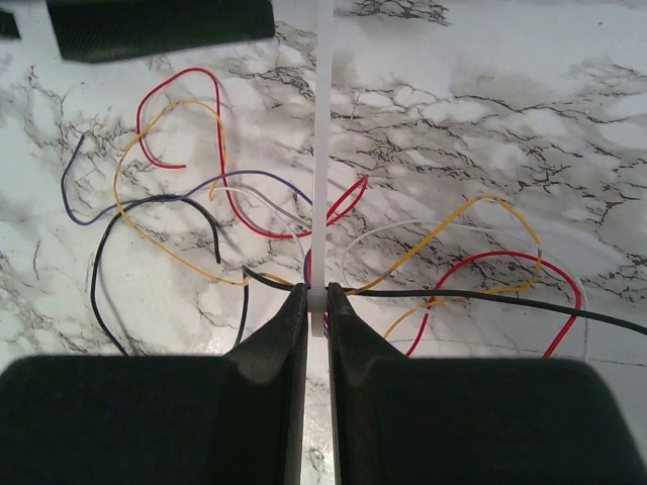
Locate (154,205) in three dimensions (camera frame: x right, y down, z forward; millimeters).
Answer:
(-120, -27, 278)

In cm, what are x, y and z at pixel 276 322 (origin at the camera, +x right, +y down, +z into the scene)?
(-1.3, 2.0, 10.4)

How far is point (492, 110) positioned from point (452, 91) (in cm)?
2.5

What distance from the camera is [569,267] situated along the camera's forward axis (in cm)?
19.7

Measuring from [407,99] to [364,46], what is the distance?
4.6cm

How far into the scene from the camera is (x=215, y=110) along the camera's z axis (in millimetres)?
272

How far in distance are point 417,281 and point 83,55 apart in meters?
0.18

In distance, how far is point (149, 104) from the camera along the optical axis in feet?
0.95

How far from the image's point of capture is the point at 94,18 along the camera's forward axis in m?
0.13

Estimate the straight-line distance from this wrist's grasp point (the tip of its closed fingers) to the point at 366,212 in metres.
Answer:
0.10

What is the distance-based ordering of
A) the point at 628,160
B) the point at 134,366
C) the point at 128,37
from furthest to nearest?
1. the point at 628,160
2. the point at 128,37
3. the point at 134,366

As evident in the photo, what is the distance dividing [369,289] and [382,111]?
10.6cm

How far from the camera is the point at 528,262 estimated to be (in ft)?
0.67

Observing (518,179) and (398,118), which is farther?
(398,118)

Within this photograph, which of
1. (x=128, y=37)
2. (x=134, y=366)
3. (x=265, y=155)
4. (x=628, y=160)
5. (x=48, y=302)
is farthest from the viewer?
(x=48, y=302)

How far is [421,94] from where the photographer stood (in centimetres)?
23.1

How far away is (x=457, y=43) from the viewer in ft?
0.75

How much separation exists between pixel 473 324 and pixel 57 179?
12.60 inches

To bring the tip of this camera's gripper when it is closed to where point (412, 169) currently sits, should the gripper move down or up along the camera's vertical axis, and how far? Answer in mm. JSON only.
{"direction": "up", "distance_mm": 61}

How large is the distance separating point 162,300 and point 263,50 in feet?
0.60

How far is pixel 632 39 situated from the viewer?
0.20 metres

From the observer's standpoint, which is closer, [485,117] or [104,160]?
[485,117]

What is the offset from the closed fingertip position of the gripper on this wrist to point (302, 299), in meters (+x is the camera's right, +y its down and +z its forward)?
(-0.002, -0.001, -0.024)

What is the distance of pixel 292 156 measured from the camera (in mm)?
250

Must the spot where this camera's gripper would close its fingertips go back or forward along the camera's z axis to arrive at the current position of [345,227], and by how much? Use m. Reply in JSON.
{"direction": "forward", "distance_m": 0.086}

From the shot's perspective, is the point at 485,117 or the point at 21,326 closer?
the point at 485,117

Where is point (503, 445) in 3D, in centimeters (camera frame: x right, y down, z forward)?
(1.3, 1.5, 2.9)
